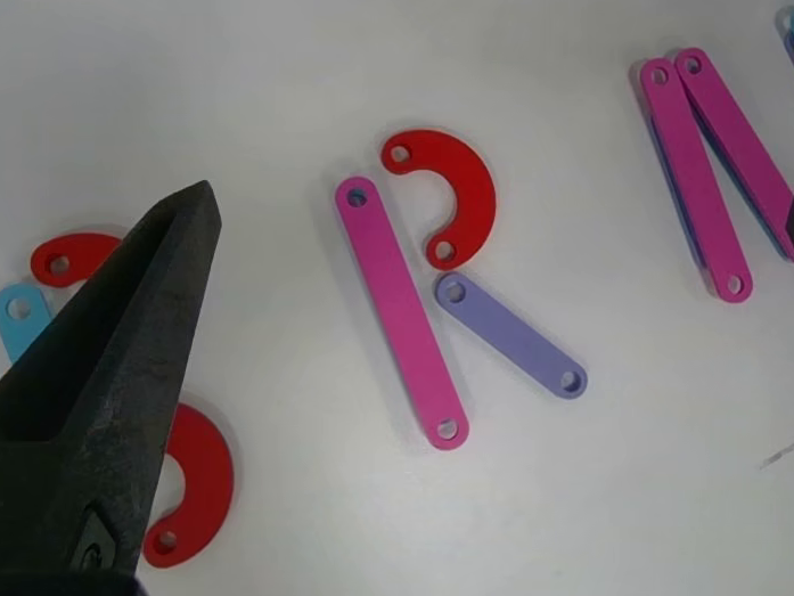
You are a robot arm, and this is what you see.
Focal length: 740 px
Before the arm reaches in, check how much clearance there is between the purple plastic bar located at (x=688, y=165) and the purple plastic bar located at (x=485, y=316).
0.079 m.
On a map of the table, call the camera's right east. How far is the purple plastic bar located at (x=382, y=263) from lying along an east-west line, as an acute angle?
68 degrees.
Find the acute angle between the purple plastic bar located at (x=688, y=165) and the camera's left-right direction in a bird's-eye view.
70 degrees.
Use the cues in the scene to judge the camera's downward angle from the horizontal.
83 degrees.
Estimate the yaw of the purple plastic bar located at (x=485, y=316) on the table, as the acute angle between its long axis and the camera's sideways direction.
37 degrees.
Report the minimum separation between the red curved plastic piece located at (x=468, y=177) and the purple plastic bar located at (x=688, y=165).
0.089 m.
